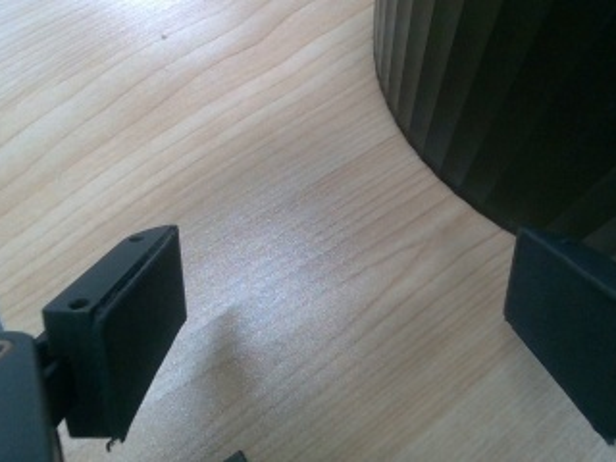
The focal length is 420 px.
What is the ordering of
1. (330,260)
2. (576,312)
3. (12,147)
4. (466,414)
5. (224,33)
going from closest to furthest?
1. (576,312)
2. (466,414)
3. (330,260)
4. (12,147)
5. (224,33)

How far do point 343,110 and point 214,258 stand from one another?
0.072m

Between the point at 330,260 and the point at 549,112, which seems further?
the point at 330,260

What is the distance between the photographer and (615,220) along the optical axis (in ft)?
0.274

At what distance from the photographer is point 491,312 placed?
4.65 inches

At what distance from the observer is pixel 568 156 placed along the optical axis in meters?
0.095

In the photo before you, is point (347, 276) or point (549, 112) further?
point (347, 276)

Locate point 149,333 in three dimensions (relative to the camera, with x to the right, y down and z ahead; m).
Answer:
(-0.031, 0.020, 0.082)

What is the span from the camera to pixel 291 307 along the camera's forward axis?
0.122 m

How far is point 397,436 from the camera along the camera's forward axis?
0.347 feet

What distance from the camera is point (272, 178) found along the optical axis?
142 mm

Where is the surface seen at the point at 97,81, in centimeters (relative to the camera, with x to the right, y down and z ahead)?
(-8.5, -6.0, 16.7)

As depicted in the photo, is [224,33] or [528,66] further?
[224,33]

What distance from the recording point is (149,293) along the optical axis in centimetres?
8.2

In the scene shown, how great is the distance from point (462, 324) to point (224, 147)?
0.098 metres

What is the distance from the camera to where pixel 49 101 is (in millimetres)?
164

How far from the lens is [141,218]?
0.451 ft

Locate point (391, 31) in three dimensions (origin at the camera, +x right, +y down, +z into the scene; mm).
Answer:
(26, -62, 130)

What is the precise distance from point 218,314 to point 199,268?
0.016m

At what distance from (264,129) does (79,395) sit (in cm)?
10.7

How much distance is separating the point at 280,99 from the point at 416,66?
0.184 feet

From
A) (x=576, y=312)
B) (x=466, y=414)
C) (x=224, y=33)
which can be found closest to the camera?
(x=576, y=312)
